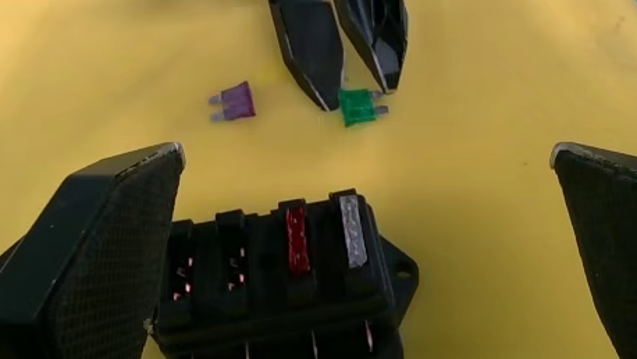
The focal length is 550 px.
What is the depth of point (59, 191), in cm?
7.4
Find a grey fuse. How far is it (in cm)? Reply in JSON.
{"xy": [351, 228], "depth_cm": 14.7}
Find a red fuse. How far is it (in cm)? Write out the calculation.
Pixel: (298, 238)
Opposite edges: (294, 208), (299, 274)
Size in the image = sqrt((299 - 294)^2 + (274 - 208)^2) = 66 px
Physical size ≈ 1.9 cm
Distance from the camera = focal length * physical size / size in the image = 550 * 1.9 / 66 = 15.8 cm
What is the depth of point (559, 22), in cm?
23.6
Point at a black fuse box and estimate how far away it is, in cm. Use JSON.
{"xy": [280, 299], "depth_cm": 14.2}
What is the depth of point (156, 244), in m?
0.089
